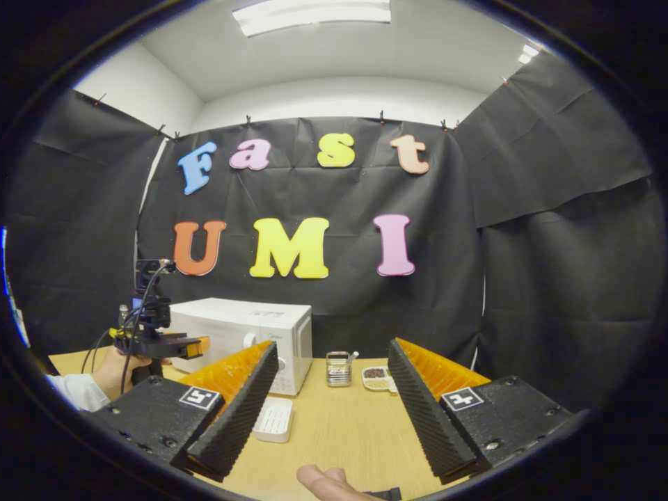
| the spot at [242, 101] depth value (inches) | 67.6 |
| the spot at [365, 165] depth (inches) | 40.8 |
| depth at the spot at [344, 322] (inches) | 35.3 |
